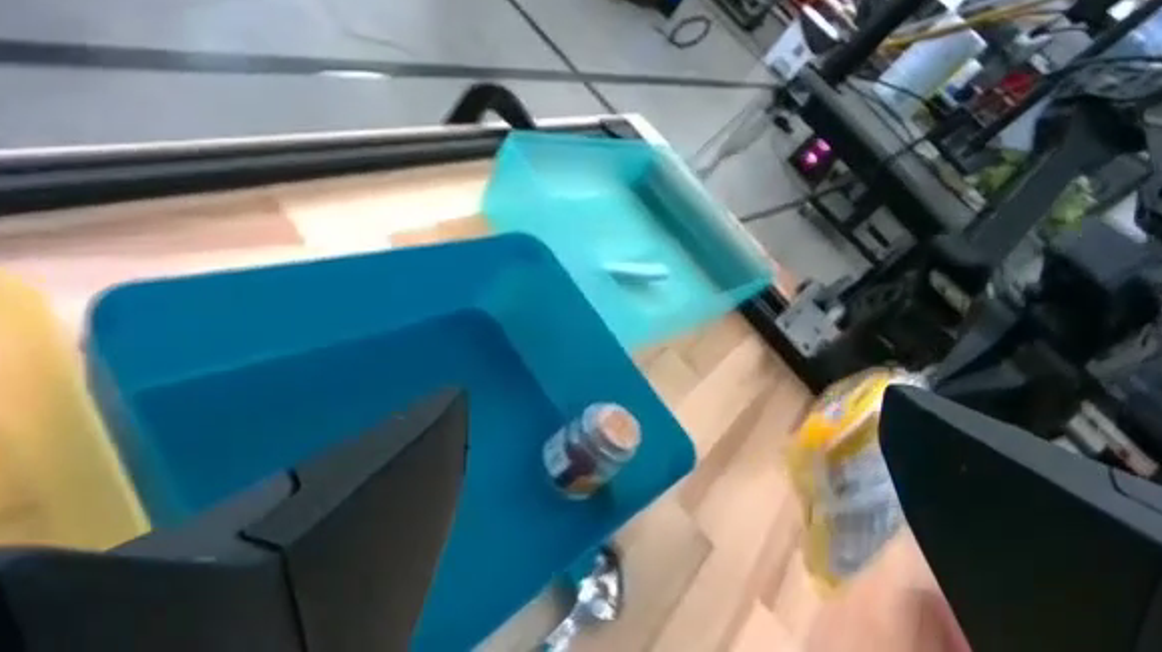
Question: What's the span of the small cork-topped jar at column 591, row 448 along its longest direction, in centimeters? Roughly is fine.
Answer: About 6 centimeters.

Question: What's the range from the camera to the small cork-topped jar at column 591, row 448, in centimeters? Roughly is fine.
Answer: Roughly 37 centimeters from the viewpoint.

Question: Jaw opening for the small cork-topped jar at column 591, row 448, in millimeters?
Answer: Best guess: 38 millimeters.

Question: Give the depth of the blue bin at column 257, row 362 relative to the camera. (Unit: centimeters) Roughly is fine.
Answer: Around 33 centimeters.

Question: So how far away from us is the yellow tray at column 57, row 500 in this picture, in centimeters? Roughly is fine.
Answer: That's 24 centimeters.

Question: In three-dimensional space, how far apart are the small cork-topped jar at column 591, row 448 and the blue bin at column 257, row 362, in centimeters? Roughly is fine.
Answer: approx 18 centimeters

